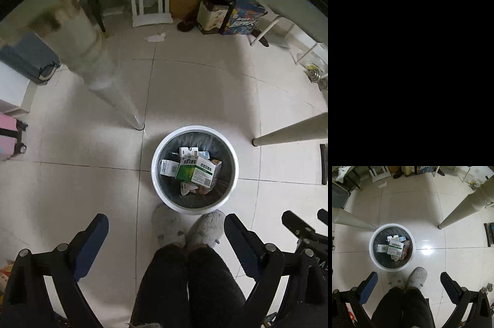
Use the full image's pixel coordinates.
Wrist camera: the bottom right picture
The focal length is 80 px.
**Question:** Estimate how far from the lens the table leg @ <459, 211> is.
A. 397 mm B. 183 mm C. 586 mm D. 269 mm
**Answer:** D

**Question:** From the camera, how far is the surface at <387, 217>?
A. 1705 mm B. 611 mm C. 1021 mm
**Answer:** B

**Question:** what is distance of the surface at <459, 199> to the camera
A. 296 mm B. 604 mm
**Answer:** B

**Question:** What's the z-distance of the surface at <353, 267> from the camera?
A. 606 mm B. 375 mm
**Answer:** A

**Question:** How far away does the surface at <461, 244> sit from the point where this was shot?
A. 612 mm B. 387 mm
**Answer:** A

